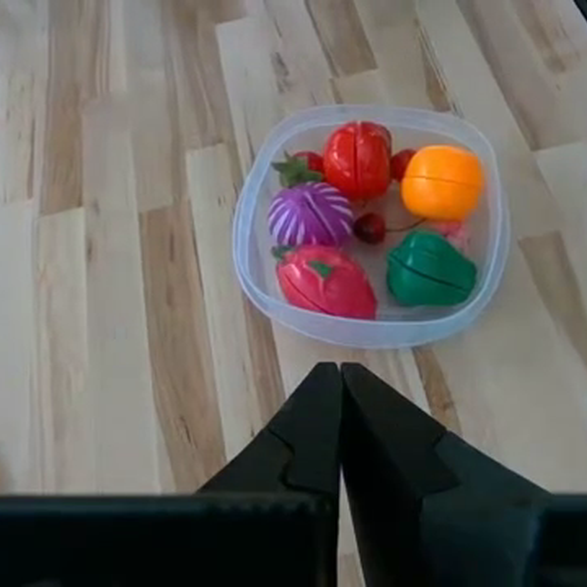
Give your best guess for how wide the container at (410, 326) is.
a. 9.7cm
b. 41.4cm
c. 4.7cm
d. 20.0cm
d
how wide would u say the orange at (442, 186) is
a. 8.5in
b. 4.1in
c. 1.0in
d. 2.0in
d
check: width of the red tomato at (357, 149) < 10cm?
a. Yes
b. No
a
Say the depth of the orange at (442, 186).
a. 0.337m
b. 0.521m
a
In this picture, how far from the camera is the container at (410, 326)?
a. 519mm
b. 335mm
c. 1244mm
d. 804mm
b
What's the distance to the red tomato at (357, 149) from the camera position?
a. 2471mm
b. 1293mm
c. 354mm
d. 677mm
c
